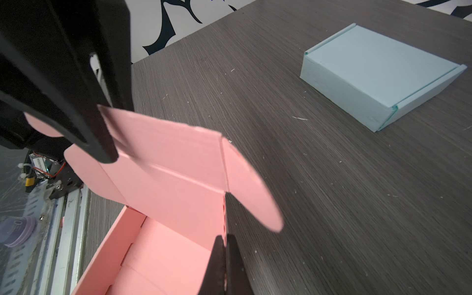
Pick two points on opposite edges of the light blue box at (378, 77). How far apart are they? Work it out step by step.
True size ~ 12.4 cm
Edges: (361, 123), (393, 39)
Apparent size = sqrt((393 - 361)**2 + (123 - 39)**2) = 90 px
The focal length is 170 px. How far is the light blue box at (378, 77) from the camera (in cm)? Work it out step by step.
Distance = focal length * true size / apparent size = 170 * 12.4 / 90 = 23.4 cm
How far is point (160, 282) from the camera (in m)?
0.192
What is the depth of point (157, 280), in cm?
19.4
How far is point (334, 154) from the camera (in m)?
0.222
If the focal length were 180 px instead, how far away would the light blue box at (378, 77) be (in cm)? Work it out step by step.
Distance = focal length * true size / apparent size = 180 * 12.4 / 90 = 24.8 cm
